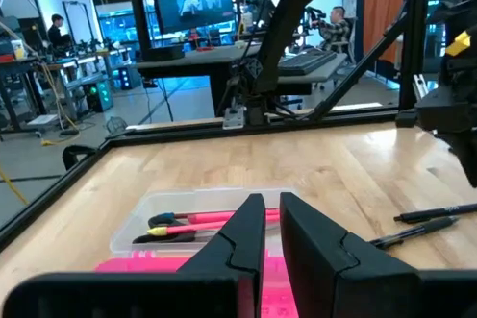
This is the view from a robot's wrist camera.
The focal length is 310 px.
Do we move right or left to line up with the pen near (x=420, y=216)?
Answer:
For the pen near (x=420, y=216), it's right.
In the image seen by the wrist camera, must the arm shift upward or downward to aim at the pen near (x=420, y=216)?
Answer:
The answer is down.
From this vantage point, how far off is the pen near (x=420, y=216)?
Answer:
Its depth is about 38.6 cm.
